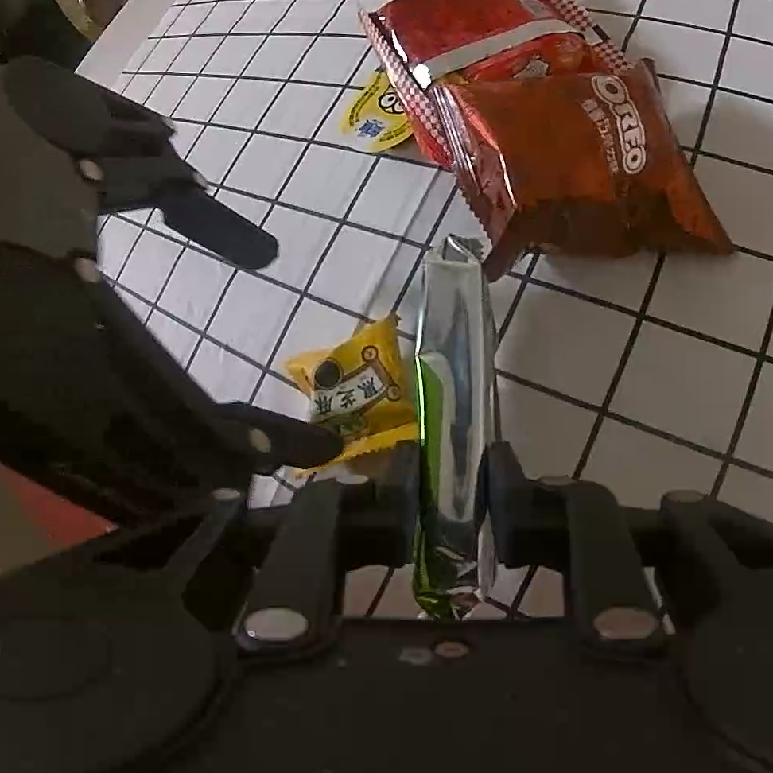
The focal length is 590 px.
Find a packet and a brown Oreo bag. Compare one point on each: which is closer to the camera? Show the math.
Packet: pixel (353, 383), depth ≈ 21.3 cm
Brown Oreo bag: pixel (574, 164), depth ≈ 19.1 cm
Compare the depths: 19.1 < 21.3
Closer: brown Oreo bag
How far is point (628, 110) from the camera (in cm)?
19.1
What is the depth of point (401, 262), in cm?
25.3
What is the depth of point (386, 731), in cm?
4.3
